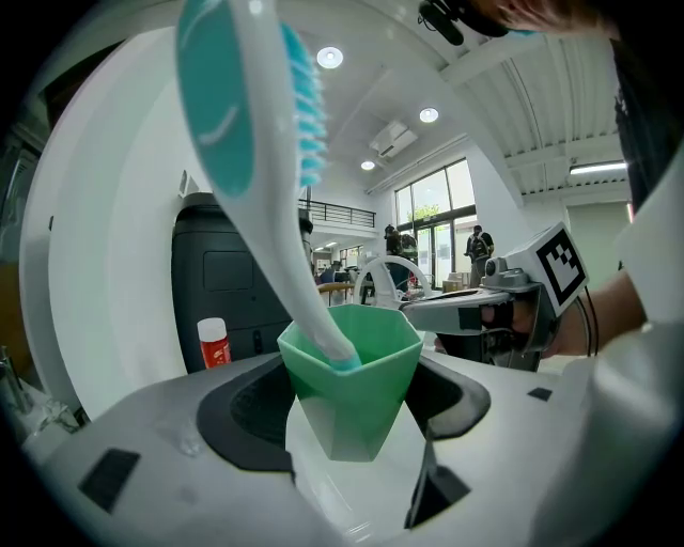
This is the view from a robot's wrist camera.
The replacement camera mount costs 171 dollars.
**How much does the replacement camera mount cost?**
The replacement camera mount costs 171 dollars.

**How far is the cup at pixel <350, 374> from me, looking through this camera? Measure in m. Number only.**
0.06

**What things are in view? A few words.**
Toothbrush, green cup, red tube, black bin-like object, people, windows, ceiling lights

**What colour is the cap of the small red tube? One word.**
White

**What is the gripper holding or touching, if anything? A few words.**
A green cup

